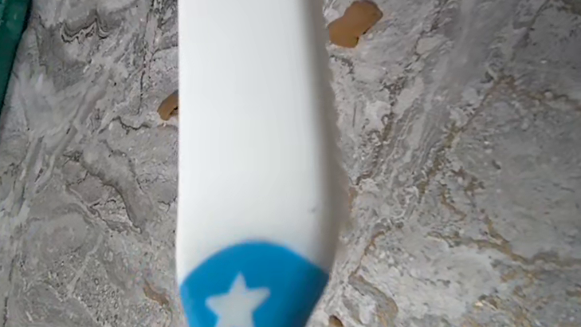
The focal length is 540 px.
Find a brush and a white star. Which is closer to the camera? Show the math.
Brush: pixel (252, 58), depth ~ 11.7 cm
White star: pixel (237, 308), depth ~ 9.3 cm
Comparison: 9.3 < 11.7
Closer: white star
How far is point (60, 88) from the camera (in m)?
0.442
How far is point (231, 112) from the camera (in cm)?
11.4
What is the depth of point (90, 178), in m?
0.391
